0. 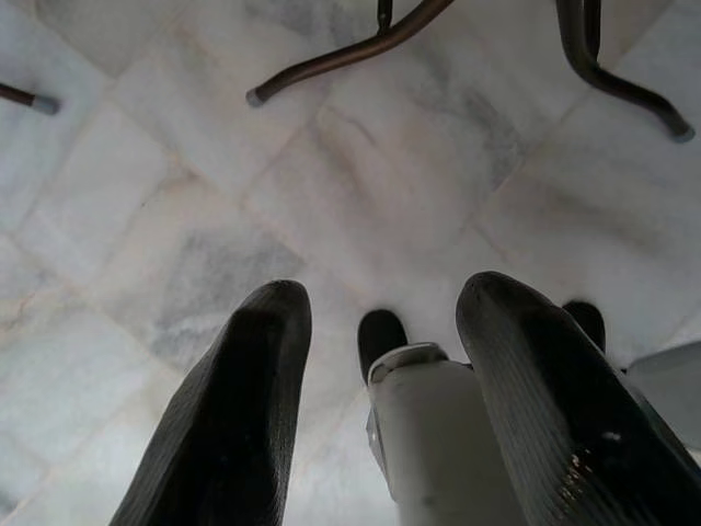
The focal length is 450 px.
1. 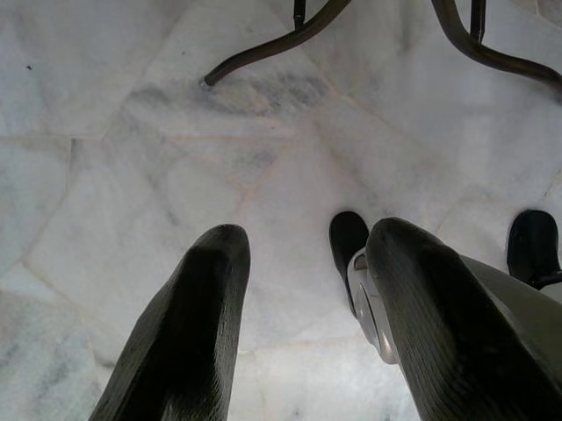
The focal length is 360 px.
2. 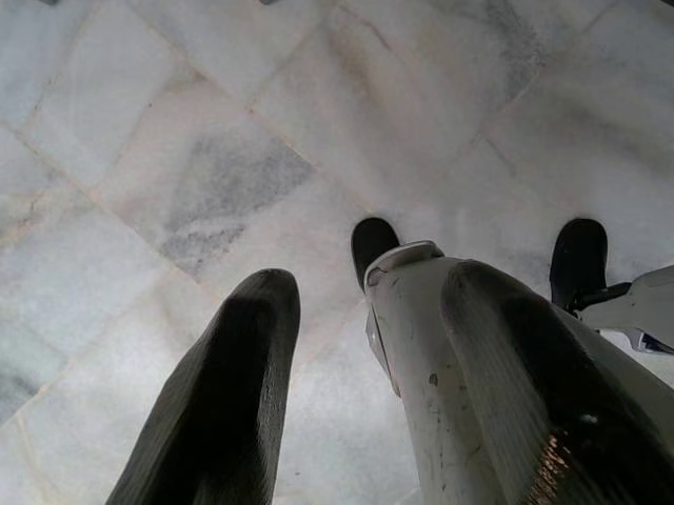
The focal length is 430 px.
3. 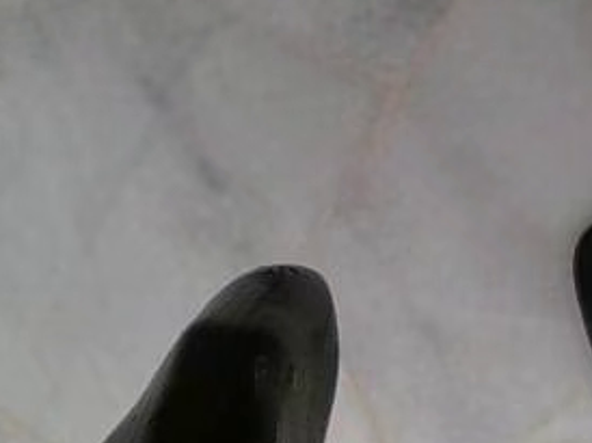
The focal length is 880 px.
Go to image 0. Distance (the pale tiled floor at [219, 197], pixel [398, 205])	27.3 cm.
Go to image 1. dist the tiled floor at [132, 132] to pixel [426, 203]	59.1 cm.
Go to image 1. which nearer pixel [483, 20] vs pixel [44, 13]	Pixel [483, 20].
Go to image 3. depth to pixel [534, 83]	65.7 cm.
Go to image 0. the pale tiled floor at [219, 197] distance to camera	68.4 cm.
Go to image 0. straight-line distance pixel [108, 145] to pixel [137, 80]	11.3 cm.
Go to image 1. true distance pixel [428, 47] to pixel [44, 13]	81.7 cm.
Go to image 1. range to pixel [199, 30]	71.1 cm.
